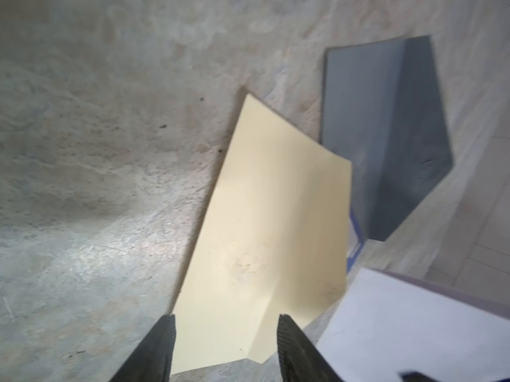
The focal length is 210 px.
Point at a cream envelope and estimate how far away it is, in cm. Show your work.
Pixel: (268, 264)
Edge pixels: (239, 359), (312, 139)
Apparent size = sqrt((312 - 239)**2 + (359 - 139)**2) = 232 px
True size ~ 22.4 cm
Depth = focal length * true size / apparent size = 210 * 22.4 / 232 = 20.3 cm
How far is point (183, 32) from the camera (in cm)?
11.2
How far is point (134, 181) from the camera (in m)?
0.123
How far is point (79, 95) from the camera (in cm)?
9.9
